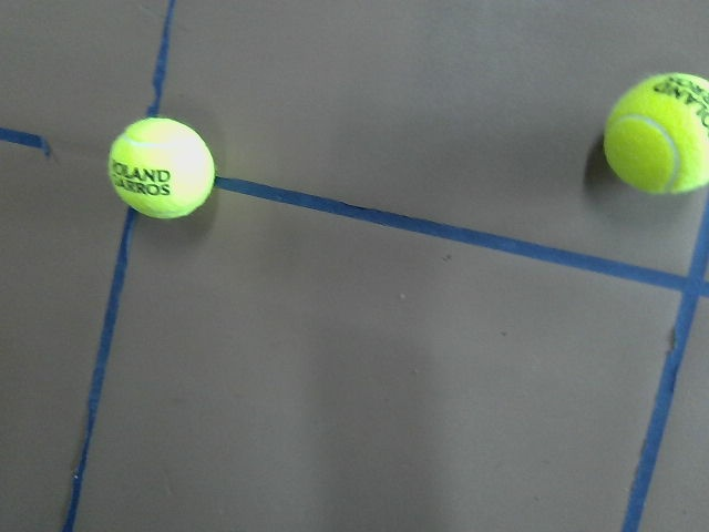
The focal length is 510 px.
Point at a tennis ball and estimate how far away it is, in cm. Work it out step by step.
Pixel: (161, 165)
Opposite edges: (109, 167), (214, 167)
Apparent size = 214 - 109 = 105 px
True size ≈ 6.8 cm
Distance from the camera = focal length * true size / apparent size = 510 * 6.8 / 105 = 33.0 cm
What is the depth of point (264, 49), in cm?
38.2
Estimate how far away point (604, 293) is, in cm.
34.6
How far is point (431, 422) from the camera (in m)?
0.367
